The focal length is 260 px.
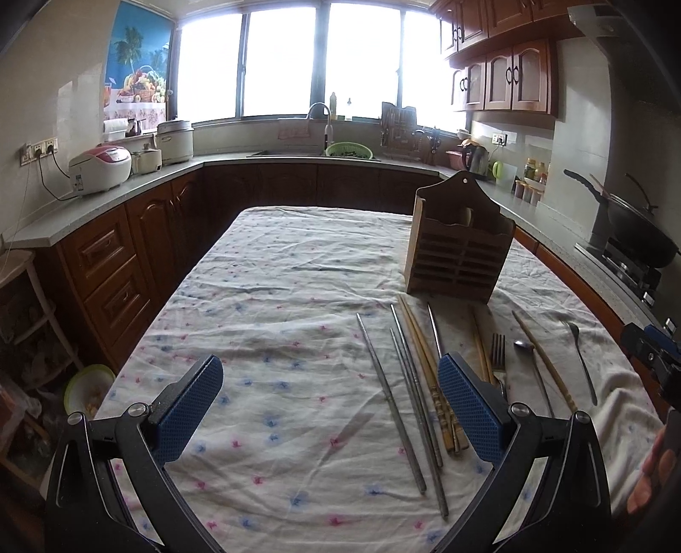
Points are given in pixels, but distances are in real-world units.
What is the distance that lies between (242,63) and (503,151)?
2141 millimetres

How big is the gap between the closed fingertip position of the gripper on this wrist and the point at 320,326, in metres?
0.173

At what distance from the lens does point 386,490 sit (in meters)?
0.146

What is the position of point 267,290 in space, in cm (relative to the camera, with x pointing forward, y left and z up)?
(35.9, 8.3, -1.6)

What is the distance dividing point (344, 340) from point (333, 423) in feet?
0.340

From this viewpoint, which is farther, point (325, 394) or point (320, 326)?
point (320, 326)

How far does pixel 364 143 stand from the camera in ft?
5.734

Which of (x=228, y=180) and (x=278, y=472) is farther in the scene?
(x=228, y=180)

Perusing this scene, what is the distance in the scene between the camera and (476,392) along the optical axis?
7.5 cm

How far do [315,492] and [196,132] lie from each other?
2.365 meters

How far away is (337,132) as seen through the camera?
1.712 m

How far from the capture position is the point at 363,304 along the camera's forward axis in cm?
34.3

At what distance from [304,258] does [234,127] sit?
1865 millimetres

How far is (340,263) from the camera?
0.436m

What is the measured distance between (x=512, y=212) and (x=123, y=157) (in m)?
1.604

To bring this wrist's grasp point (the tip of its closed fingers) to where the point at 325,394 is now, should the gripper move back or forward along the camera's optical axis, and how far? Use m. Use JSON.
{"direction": "forward", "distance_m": 0.095}

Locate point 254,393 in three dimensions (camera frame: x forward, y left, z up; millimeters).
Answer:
(220, 67, -105)

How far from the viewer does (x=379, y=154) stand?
1.707 m

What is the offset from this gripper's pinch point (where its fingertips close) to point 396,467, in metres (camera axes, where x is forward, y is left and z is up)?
(0.033, -0.055, -0.114)

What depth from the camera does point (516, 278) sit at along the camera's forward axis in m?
0.428

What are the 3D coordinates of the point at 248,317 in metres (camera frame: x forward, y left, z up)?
(0.310, 0.097, -0.046)

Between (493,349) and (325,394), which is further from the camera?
(493,349)

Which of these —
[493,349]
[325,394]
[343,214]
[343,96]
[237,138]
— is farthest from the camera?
[237,138]

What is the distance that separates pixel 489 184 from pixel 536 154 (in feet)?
1.280

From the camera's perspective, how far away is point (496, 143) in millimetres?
1435

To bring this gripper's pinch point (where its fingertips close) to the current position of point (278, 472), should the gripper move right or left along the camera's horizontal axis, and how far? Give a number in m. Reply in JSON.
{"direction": "left", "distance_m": 0.037}

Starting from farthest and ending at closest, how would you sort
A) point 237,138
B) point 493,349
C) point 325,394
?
point 237,138, point 493,349, point 325,394
